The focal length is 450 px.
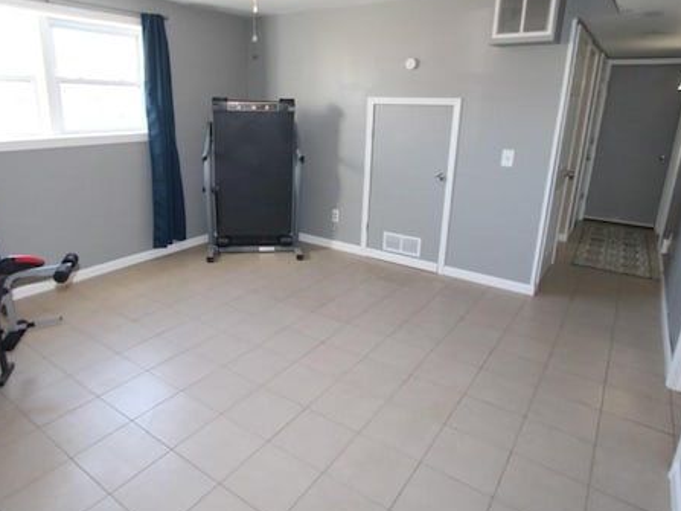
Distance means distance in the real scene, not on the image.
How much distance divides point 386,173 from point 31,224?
318 centimetres

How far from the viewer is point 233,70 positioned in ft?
16.0

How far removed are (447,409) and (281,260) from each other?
99.6 inches

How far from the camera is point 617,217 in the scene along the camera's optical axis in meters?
6.78

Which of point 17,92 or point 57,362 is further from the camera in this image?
point 17,92

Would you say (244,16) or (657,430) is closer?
(657,430)

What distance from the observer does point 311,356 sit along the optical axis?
9.44 ft

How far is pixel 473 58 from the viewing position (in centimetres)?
378

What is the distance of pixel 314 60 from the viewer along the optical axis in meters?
4.59

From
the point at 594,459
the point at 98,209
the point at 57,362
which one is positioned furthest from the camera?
the point at 98,209

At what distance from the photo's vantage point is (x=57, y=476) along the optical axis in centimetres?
184

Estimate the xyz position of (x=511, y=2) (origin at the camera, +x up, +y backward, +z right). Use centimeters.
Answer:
(185, -333, 123)

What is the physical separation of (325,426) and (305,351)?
0.71m

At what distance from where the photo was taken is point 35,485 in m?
1.79

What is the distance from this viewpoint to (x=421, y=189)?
435 centimetres

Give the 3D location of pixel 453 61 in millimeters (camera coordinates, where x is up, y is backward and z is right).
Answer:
(1655, -3868, 946)

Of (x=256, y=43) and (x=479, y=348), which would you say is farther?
(x=256, y=43)

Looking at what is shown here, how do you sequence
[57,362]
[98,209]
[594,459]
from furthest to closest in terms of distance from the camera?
1. [98,209]
2. [57,362]
3. [594,459]

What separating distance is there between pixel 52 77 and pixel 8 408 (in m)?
2.56

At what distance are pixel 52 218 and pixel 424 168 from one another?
3.30 meters

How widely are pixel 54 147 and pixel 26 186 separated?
1.26 ft

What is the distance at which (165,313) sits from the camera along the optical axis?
332cm

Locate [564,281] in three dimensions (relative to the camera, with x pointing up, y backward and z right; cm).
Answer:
(-23, -440, 205)
